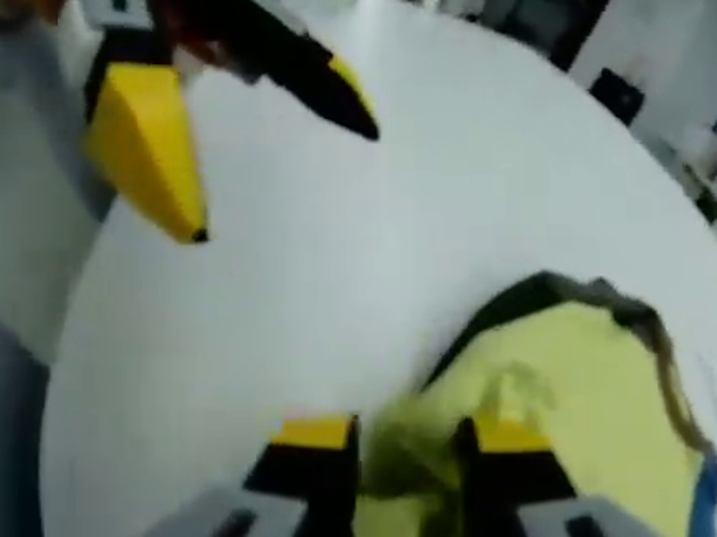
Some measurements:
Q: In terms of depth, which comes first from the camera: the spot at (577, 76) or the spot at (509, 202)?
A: spot at (509, 202)
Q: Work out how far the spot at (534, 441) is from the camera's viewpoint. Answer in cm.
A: 8.1
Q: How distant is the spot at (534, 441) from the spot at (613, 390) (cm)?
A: 17.8
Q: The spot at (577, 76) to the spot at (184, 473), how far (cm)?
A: 321.1
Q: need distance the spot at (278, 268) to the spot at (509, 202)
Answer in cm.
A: 23.2
